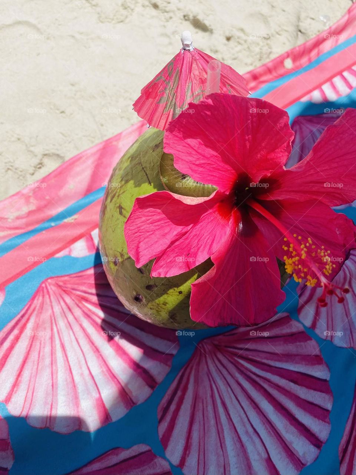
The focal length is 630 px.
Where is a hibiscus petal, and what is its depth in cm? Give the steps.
Position in the image: (229, 141)
Edge pixels: (164, 146), (293, 134)
Size in pixels = √((293 - 164)² + (146 - 134)²) = 130 px
True size ≈ 8.1 cm
Distance = focal length × true size / size in pixels = 630 × 8.1 / 130 = 39.3 cm
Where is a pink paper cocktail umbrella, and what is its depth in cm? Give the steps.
Position in the image: (186, 84)
Edge pixels: (135, 110), (227, 64)
Size in pixels = √((227 - 135)² + (110 - 64)²) = 103 px
True size ≈ 7.2 cm
Distance = focal length × true size / size in pixels = 630 × 7.2 / 103 = 44.0 cm
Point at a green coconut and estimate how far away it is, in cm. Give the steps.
Position in the image: (113, 242)
Edge pixels: (136, 141), (159, 325)
Size in pixels = √((159 - 136)² + (325 - 141)²) = 185 px
True size ≈ 14.3 cm
Distance = focal length × true size / size in pixels = 630 × 14.3 / 185 = 48.7 cm
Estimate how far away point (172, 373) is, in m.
0.591
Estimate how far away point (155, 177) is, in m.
0.474
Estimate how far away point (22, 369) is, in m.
0.591
